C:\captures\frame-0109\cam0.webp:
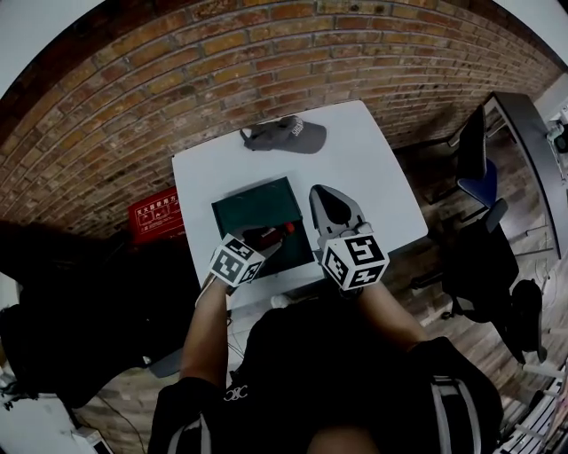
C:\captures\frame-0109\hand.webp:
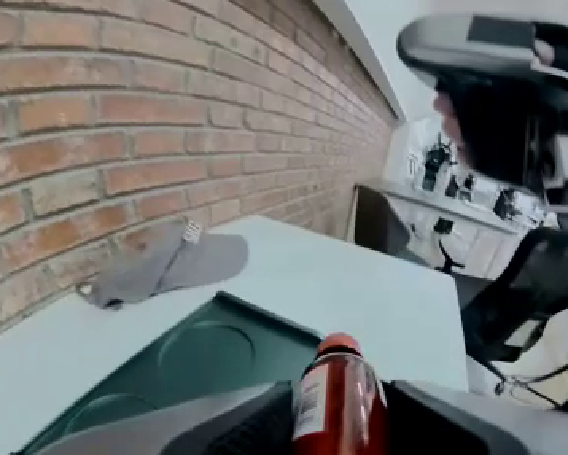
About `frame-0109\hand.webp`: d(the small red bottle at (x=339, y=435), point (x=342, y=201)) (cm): 160
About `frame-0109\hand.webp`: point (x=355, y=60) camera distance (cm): 111
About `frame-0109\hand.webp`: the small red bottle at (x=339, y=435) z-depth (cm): 7
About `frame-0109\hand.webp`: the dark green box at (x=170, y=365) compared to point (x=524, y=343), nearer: dark green box at (x=170, y=365)
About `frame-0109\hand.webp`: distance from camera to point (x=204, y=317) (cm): 24
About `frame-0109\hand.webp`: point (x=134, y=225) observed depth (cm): 45
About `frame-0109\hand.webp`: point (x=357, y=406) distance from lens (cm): 8
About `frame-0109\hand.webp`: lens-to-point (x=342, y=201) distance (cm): 160
